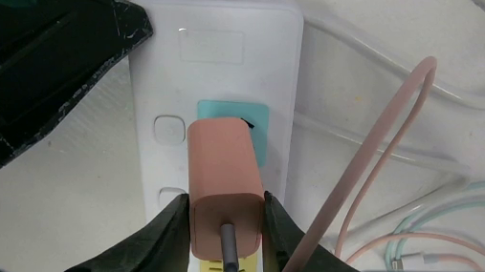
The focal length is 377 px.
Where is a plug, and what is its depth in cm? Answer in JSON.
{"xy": [225, 176], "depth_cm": 14.1}
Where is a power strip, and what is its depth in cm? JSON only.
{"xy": [214, 44], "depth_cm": 16.2}
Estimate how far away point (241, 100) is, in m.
0.173
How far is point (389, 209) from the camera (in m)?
0.241
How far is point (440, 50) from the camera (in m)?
0.195
